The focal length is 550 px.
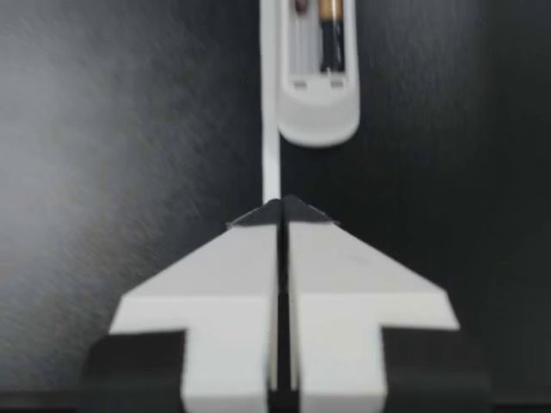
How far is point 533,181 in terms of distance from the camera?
0.315 meters

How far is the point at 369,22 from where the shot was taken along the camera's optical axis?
0.325 metres

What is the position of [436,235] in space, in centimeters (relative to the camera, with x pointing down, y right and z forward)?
(1.2, 9.3, 31.3)

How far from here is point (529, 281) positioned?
1.021ft

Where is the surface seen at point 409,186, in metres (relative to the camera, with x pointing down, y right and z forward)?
(-0.016, 0.078, 0.315)

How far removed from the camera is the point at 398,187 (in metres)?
0.315

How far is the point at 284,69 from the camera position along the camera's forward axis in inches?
11.68

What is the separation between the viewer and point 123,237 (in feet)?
1.028

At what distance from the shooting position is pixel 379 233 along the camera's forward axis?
0.313 metres

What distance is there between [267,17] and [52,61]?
0.129 metres

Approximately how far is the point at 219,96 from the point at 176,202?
0.219 feet

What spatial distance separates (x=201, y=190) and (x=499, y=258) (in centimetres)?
17.5

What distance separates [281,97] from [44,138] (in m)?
0.140

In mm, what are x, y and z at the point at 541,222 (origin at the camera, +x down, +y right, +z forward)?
(4, 153, 313)

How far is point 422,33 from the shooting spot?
324mm

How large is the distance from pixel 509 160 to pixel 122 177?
0.732 ft

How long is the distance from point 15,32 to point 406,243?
262 millimetres

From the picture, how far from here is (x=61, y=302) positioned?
12.26 inches
